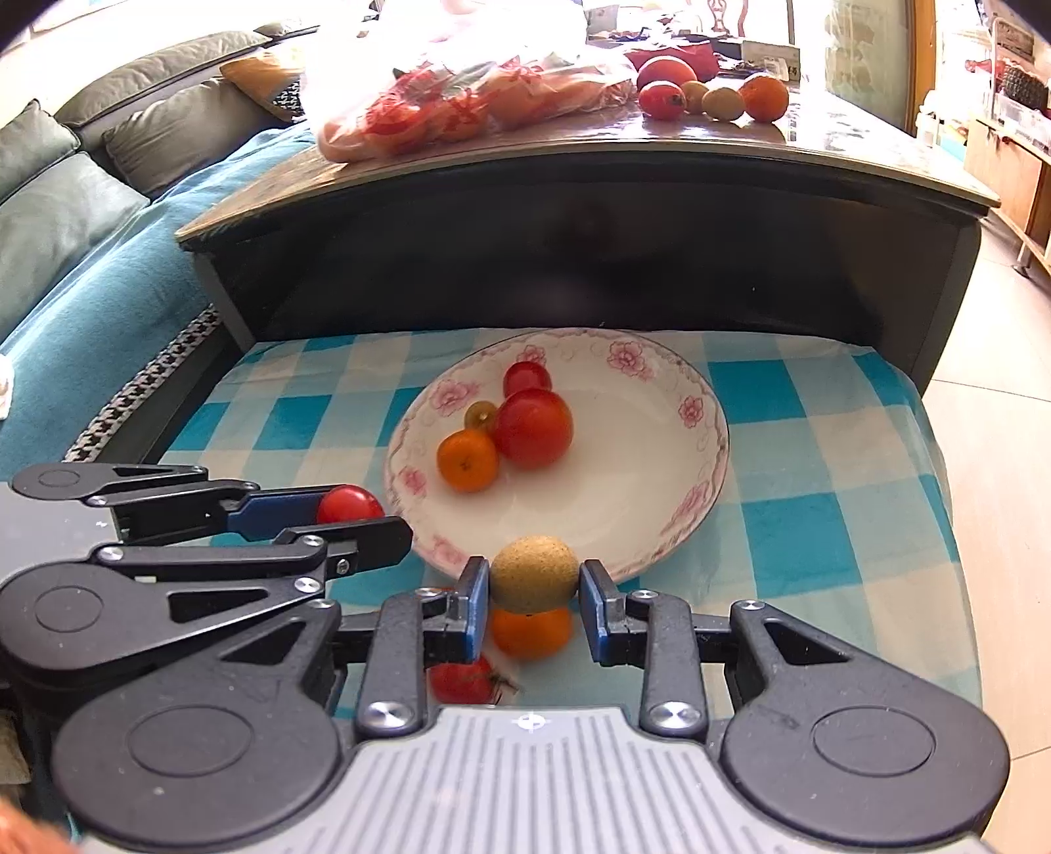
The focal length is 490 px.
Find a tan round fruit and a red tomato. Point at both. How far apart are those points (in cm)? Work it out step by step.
Tan round fruit: at (534, 573), depth ≈ 13.5 cm
Red tomato: at (348, 502), depth ≈ 17.7 cm
Gap across the image ≈ 7.2 cm
Depth gap = 17.7 − 13.5 = 4.2 cm
Distance = √(gap across the image² + depth gap²) = √(7.2² + 4.2²) = 8.3 cm
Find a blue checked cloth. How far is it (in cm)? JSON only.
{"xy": [826, 523], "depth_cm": 21.6}
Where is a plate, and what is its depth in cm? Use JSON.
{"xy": [640, 475], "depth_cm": 25.2}
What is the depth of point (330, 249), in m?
0.33
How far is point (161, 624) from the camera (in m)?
0.07
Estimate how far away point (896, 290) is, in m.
0.25
